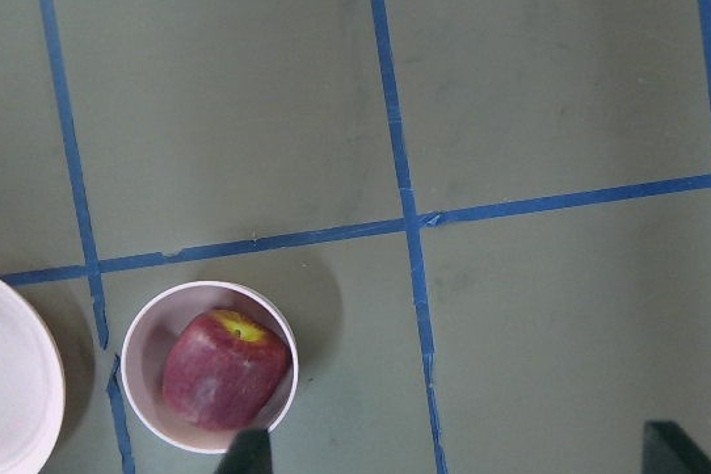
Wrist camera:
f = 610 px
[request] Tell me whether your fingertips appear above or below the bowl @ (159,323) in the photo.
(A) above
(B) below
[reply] B
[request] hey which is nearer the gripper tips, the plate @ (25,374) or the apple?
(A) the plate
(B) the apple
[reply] B
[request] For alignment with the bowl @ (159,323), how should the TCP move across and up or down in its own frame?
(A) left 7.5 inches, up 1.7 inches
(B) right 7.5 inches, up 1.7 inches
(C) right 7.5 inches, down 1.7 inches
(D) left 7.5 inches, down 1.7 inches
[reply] D
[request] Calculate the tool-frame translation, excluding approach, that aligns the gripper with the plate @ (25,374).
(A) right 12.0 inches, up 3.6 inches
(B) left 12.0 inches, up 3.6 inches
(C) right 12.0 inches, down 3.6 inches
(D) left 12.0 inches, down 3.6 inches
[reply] D
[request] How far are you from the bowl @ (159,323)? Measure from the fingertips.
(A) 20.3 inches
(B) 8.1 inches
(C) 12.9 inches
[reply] C
